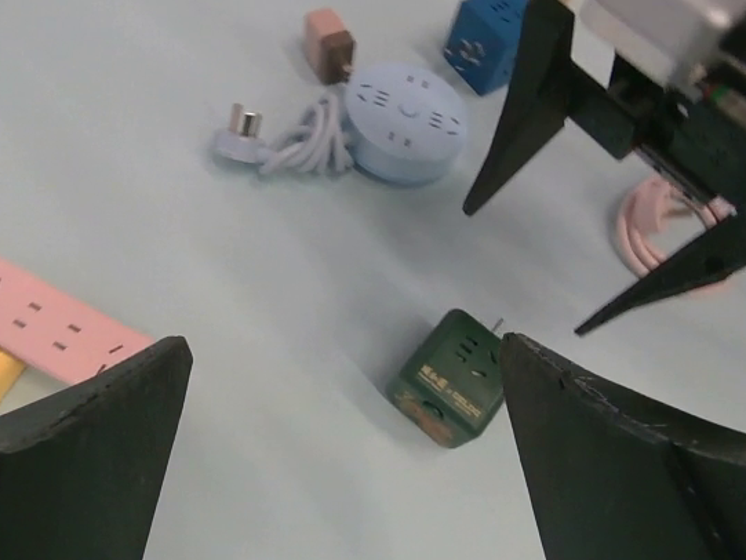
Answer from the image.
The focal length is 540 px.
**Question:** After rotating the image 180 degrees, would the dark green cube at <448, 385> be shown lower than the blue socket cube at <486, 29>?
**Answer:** no

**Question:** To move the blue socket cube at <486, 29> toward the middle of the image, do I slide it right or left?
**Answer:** left

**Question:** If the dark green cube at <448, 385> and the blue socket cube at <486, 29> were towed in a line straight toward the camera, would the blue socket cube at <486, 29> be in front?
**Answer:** no

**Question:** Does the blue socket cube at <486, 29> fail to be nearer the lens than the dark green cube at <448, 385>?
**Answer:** yes

